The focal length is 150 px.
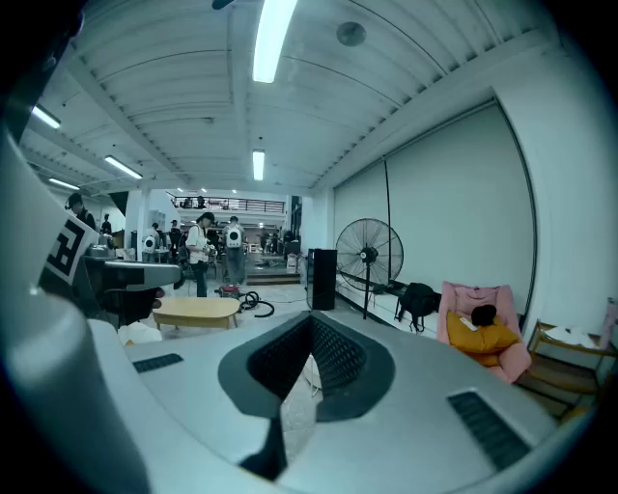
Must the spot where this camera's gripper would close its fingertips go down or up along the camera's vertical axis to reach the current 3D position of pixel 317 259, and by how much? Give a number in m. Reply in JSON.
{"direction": "down", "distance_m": 0.249}

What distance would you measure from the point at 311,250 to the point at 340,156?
2.071 m

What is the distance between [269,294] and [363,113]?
375.7 centimetres

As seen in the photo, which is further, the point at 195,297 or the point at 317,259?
the point at 317,259

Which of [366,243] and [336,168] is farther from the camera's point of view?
[336,168]

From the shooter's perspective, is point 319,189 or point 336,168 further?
point 319,189

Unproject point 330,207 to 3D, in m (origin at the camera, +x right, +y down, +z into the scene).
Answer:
(0.495, -0.871, 3.822)

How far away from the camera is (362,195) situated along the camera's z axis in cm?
273.6

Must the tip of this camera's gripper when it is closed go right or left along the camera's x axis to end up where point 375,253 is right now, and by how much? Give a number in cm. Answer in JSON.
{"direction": "right", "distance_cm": 69.5}

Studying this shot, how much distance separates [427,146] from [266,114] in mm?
2227

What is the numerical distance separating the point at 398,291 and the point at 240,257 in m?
3.461

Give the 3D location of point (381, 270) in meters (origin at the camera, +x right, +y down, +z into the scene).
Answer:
(0.714, 0.310, 1.398)

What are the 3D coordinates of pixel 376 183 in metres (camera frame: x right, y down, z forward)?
(1.126, -1.000, 2.361)

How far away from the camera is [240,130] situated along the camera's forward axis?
5.764 feet

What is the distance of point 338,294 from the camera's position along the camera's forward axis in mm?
3110

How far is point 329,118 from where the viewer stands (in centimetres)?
175.2

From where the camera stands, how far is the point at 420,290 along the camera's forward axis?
1415mm

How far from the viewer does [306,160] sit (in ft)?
9.965

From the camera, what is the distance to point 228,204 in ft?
16.875

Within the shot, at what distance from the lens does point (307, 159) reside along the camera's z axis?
9.822 feet

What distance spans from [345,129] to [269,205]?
4.229 meters

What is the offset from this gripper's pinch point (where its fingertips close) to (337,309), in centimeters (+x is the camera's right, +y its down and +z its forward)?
(46.6, 119.8, 237.9)

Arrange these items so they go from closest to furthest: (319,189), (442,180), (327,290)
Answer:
(442,180)
(327,290)
(319,189)

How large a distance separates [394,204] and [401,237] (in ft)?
1.732

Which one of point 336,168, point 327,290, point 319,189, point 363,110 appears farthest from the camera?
point 319,189

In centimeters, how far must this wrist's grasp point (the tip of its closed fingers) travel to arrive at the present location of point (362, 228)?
159.9

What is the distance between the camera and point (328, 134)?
84.01 inches
